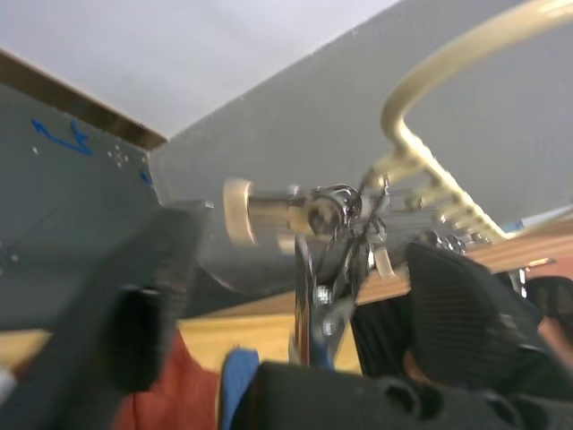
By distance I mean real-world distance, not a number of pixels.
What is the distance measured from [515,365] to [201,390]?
29.6cm

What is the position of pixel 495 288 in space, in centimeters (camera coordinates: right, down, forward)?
(4.5, 1.6, 7.6)

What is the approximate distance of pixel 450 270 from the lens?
85mm

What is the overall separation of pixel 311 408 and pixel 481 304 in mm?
47

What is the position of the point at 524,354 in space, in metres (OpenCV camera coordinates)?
(0.042, 0.025, 0.062)

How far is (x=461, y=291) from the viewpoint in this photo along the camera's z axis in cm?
7.9

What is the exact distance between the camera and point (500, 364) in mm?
64

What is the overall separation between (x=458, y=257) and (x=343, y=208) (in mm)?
45

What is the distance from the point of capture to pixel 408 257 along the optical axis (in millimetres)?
98

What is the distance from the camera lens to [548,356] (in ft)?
0.20

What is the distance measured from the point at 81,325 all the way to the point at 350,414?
41 mm

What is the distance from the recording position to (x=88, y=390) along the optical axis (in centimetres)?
5.1

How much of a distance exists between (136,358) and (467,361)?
6.4cm

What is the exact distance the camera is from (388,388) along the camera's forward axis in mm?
48

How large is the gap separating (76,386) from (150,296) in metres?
0.02

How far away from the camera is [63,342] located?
51 mm

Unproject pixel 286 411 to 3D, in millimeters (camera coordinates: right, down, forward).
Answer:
(0, 25, 44)

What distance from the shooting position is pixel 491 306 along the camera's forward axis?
0.230 feet
